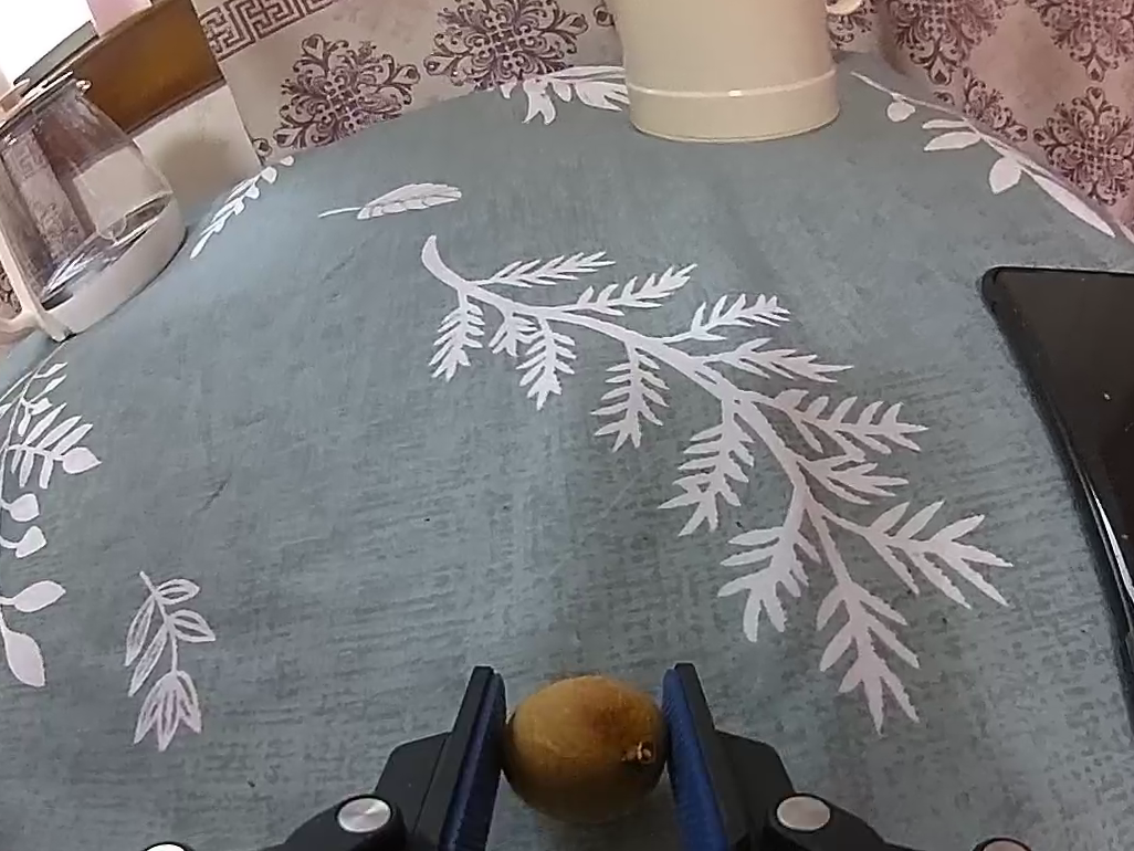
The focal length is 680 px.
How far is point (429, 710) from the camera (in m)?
0.146
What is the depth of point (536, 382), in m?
0.210
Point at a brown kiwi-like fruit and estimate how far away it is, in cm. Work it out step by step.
Location: (586, 748)
Edge pixels: (511, 718), (657, 779)
Size in the image = sqrt((657 - 511)^2 + (779 - 718)^2) = 158 px
Real size: about 2.6 cm
Depth = focal length * real size / size in the image = 680 * 2.6 / 158 = 11.2 cm
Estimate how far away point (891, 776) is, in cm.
11.2
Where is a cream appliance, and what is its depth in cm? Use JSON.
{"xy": [752, 4], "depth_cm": 26.2}
